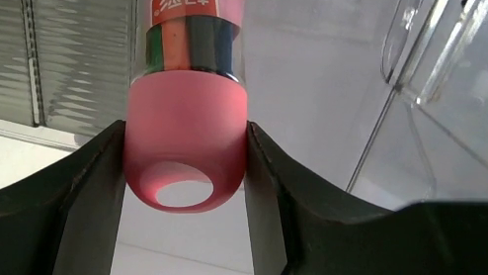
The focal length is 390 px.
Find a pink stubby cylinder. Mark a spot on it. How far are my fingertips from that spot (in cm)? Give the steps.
Where the fingertips would meet: at (185, 129), depth: about 14.9 cm
Pink stubby cylinder: at (187, 115), depth: about 11.7 cm
Forward = object depth - fingertip depth = 11.7 - 14.9 = -3.2 cm
Right of the fingertips: about 0.2 cm
Down from the fingertips: about -0.8 cm
Straight-line distance = sqrt(forward^2 + right^2 + down^2) = sqrt((-3.2)^2 + 0.2^2 + (-0.8)^2) = 3.3 cm
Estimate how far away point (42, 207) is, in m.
0.068
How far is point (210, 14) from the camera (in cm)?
13.3
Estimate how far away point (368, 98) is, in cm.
39.8
